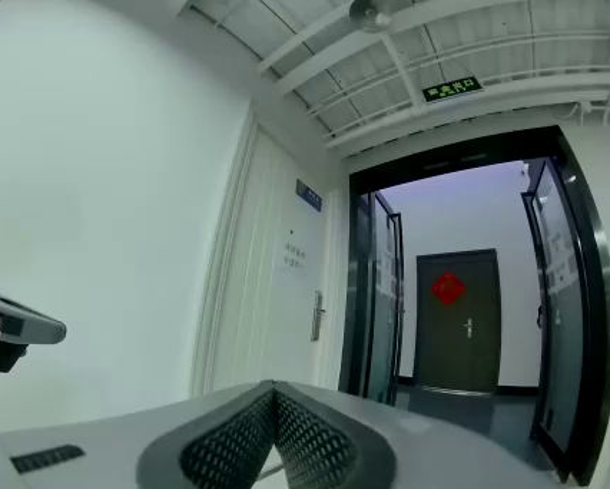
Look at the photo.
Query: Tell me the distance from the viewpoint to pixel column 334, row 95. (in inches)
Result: Depth: 62.6 in.
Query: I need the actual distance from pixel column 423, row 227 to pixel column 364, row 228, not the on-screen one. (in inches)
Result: It's about 109.0 in.
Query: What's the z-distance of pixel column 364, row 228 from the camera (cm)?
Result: I'd estimate 196.8 cm.
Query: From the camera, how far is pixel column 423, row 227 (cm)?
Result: Looks like 408.7 cm.
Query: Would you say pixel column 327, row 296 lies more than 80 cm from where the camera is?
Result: yes
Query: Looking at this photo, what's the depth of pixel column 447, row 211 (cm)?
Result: About 388.6 cm.
